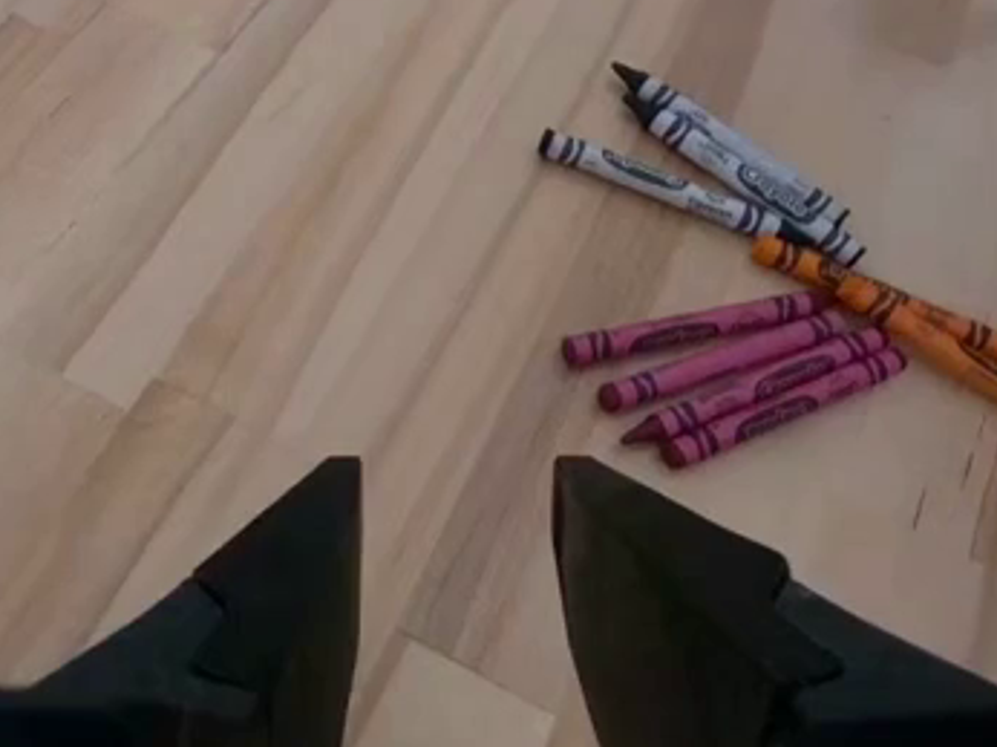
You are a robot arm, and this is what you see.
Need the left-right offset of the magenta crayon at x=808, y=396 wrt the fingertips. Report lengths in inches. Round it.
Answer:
Right 4 inches.
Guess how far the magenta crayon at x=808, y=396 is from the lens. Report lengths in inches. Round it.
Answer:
About 11 inches.
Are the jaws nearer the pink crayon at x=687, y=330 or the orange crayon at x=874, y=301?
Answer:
The pink crayon.
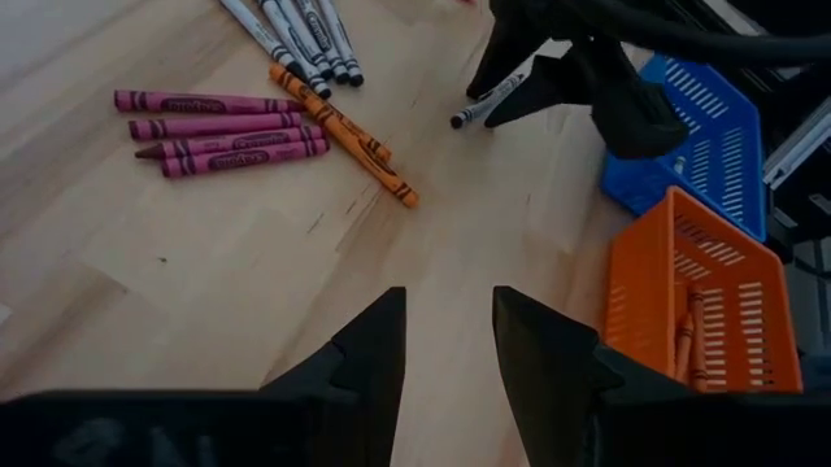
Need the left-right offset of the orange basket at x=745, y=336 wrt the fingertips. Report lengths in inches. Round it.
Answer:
Right 8 inches.
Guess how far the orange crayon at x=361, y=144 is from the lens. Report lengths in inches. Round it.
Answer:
About 9 inches.
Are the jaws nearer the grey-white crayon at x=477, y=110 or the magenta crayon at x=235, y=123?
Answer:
The magenta crayon.
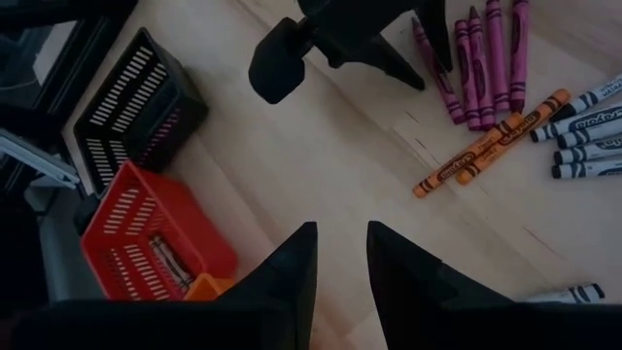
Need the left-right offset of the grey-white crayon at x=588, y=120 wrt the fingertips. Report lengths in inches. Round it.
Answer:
Right 6 inches.
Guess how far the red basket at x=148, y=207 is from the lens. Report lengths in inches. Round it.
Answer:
About 14 inches.
